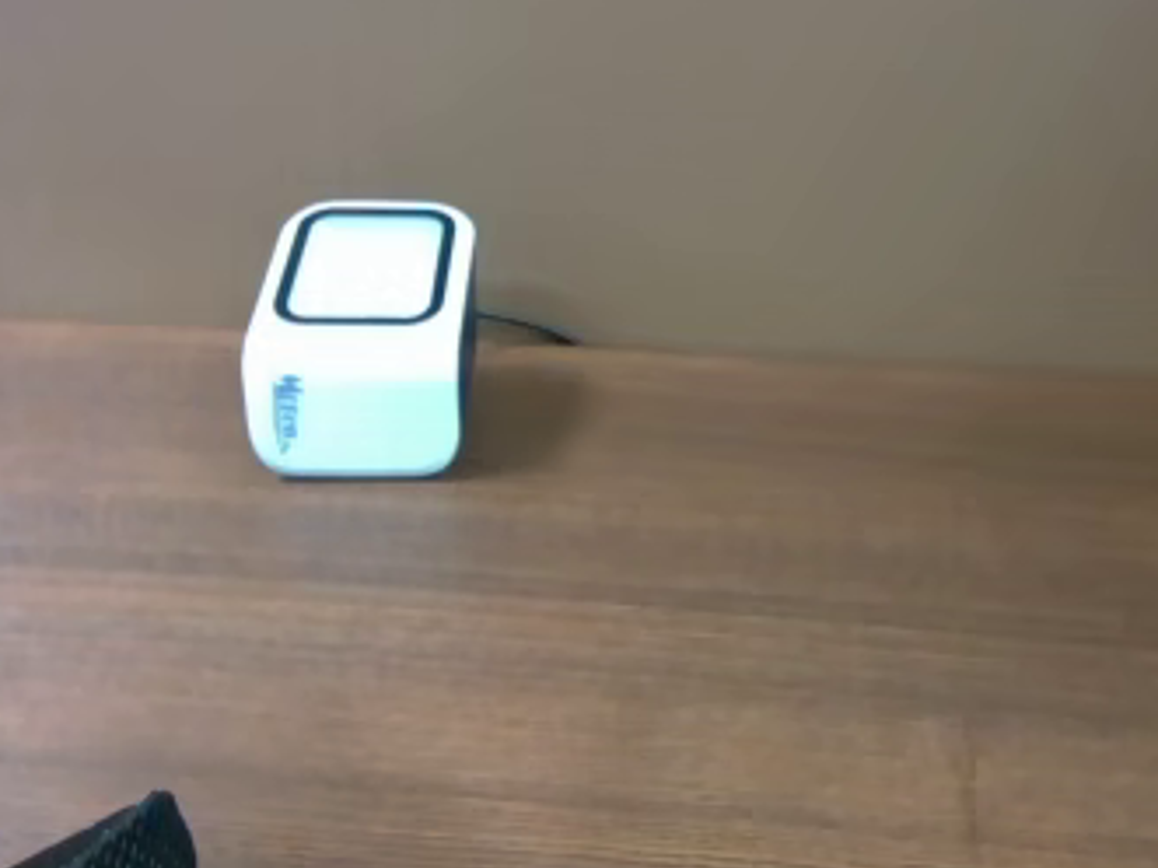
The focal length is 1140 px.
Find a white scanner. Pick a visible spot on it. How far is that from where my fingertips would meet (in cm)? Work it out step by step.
Where the fingertips would meet: at (739, 864), depth ≈ 9.5 cm
White scanner: at (358, 330), depth ≈ 47.9 cm
Forward = object depth − fingertip depth = 47.9 − 9.5 = 38.4 cm
Right of the fingertips ≈ -16.2 cm
Down from the fingertips ≈ -8.4 cm
Straight-line distance = √(forward² + right² + down²) = √(38.4² + (-16.2)² + (-8.4)²) = 42.5 cm
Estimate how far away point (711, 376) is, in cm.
60.5
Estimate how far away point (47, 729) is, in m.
0.349
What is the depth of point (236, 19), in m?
0.560
